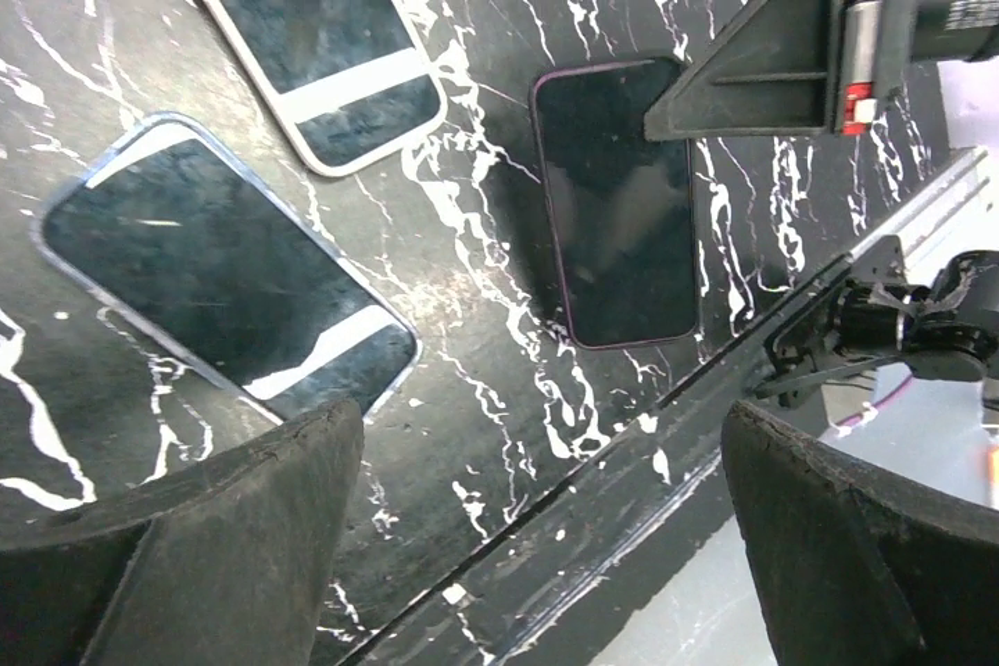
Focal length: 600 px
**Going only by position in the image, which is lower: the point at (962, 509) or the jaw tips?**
the point at (962, 509)

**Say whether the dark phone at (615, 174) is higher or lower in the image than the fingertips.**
higher

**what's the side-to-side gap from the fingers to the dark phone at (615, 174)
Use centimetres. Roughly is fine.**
3 cm to the right

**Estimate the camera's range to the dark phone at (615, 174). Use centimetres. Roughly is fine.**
30 cm

